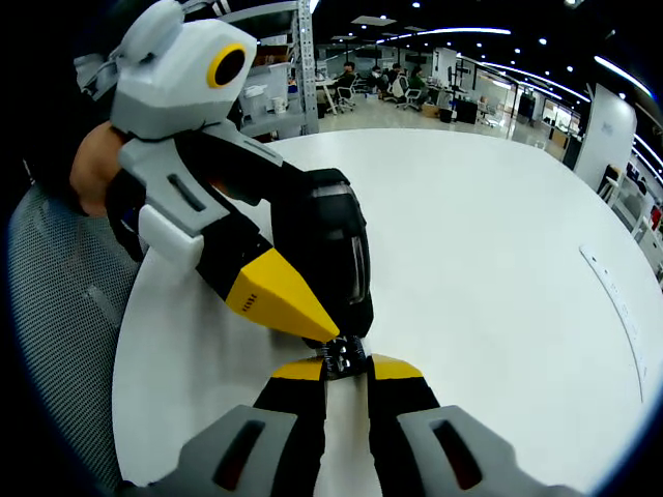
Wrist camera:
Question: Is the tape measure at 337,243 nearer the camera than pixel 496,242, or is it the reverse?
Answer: tape measure at 337,243

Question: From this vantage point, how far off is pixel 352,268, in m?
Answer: 0.102

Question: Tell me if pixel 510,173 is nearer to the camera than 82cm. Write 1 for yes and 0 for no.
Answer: 1

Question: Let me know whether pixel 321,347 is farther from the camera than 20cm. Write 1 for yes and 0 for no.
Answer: 0

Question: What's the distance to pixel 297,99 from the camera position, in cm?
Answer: 104.9

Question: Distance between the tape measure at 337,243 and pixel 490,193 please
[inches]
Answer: 11.5

